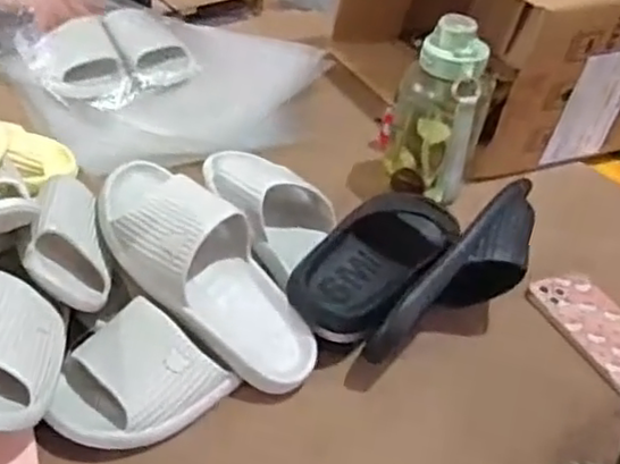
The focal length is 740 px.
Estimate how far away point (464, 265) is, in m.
0.702
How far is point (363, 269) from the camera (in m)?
0.748
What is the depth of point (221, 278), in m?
0.669
